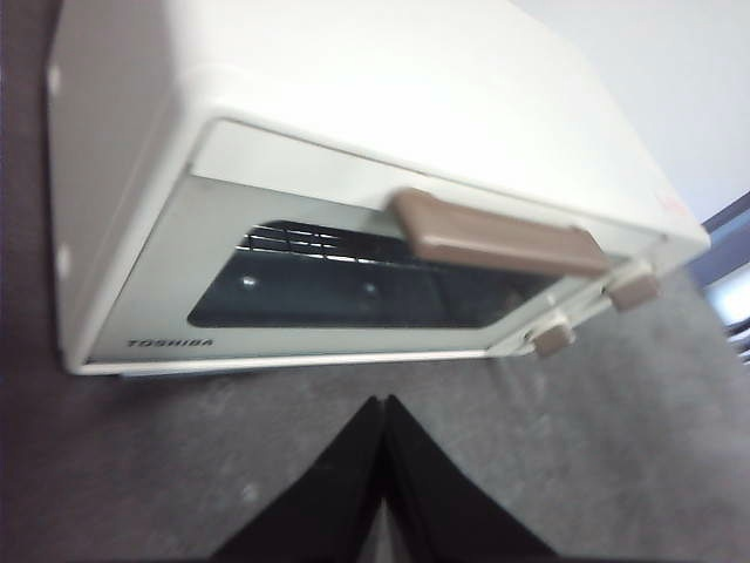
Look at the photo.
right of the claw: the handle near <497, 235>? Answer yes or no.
Yes
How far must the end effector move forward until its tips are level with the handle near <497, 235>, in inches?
4.3 in or so.
